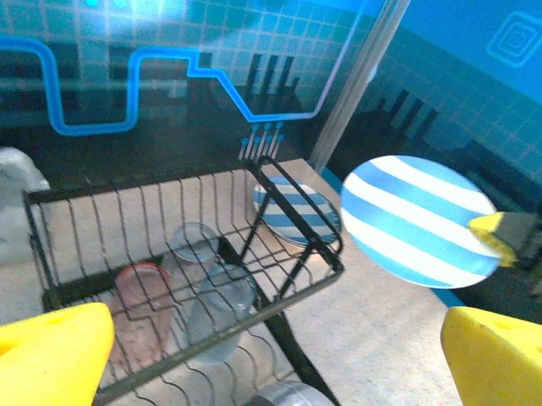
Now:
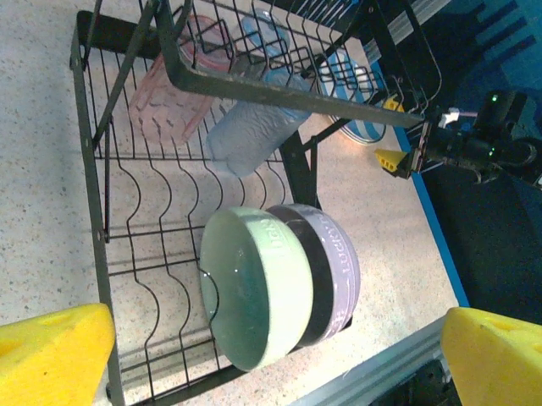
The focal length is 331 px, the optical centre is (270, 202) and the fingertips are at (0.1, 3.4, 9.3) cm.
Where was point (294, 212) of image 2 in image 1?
[269, 402]
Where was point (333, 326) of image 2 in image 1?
out of view
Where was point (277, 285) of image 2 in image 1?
out of view
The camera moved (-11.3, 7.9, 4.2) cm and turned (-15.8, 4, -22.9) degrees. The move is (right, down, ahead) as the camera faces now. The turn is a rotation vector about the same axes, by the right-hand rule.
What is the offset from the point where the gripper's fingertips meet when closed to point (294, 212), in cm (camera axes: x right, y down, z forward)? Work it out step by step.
In image 1: (269, 402)
Lens distortion: small
With the camera's turn undone = (269, 402) rotated by (15.8, -4, 22.9) degrees = (195, 278)
Disparity in x = 195 − 294 = -99 px
Pixels from centre = 195 − 270 = -75 px
Depth = (focal length × move right − pixels from centre × move ahead) ÷ disparity = (331 × (-11.3) − (-75) × 4.2) ÷ (-99) = (-3740.3 − (-315)) ÷ (-99) = -3425.3 ÷ (-99) = 34.6 cm
Right of the camera = (x − centre x) × depth ÷ focal length = (294 − 270) × 34.6 ÷ 331 = 2.5 cm
Down from the camera = (y − centre y) × depth ÷ focal length = (212 − 202) × 34.6 ÷ 331 = 1.0 cm
From the fingertips = (right, down, depth) − fingertips = (2.5, 1.0, 34.6) − (0.1, 3.4, 9.3) = (2.4, -2.4, 25.3) cm
Between the fingers? no
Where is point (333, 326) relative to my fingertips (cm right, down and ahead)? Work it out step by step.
In image 1: out of view, so can't triangulate
Estimated depth ≈ 31.3 cm
Right of the camera = (x − centre x) × depth ÷ focal length = (333 − 270) × 31.3 ÷ 331 = 6.0 cm
Down from the camera = (y − centre y) × depth ÷ focal length = (326 − 202) × 31.3 ÷ 331 = 11.7 cm
From the fingertips = (right, down, depth) − fingertips = (6.0, 11.7, 31.3) − (0.1, 3.4, 9.3) = (5.9, 8.3, 22.0) cm
Between the fingers? no
